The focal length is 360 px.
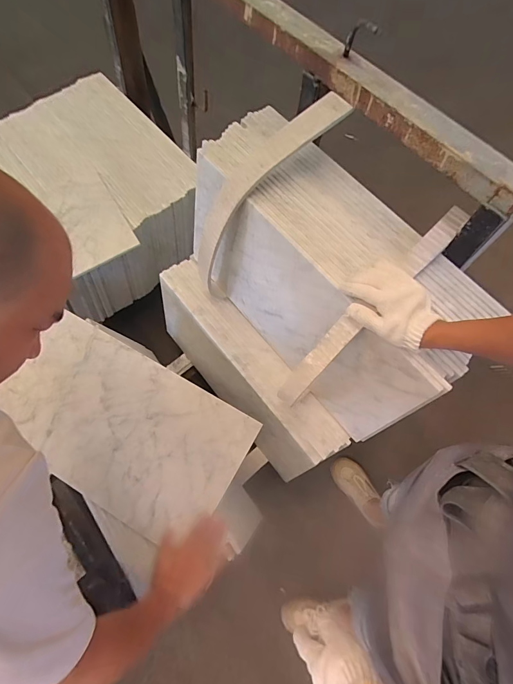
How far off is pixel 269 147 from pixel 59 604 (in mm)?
690

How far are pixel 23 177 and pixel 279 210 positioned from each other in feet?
3.03

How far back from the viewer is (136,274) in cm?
117.4

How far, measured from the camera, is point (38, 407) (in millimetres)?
833

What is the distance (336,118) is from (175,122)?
3.123ft

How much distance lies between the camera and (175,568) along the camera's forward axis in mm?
682

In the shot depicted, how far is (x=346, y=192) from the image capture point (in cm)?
64.4

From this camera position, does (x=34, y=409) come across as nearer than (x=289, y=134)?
No

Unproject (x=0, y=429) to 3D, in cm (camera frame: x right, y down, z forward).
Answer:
(-24.7, 8.5, 36.1)

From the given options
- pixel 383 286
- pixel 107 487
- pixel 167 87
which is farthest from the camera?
pixel 167 87

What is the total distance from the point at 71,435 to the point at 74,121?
1.02 m

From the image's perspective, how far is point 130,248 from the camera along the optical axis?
97.1cm

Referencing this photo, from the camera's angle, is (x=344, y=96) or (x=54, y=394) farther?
(x=54, y=394)

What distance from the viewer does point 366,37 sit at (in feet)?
1.88

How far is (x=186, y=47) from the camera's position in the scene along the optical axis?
859mm

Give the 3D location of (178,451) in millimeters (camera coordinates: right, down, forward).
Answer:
(-164, 233, 779)

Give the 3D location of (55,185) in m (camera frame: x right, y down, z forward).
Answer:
(-0.596, -0.466, 1.098)

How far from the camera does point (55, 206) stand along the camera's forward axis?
106.1 centimetres

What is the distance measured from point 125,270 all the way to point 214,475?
2.286 feet

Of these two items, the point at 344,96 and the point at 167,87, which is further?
the point at 167,87

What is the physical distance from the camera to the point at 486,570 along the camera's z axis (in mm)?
309

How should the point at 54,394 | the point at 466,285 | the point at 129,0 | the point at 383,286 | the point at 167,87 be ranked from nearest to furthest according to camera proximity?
the point at 383,286
the point at 466,285
the point at 54,394
the point at 129,0
the point at 167,87

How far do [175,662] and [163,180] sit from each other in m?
1.40
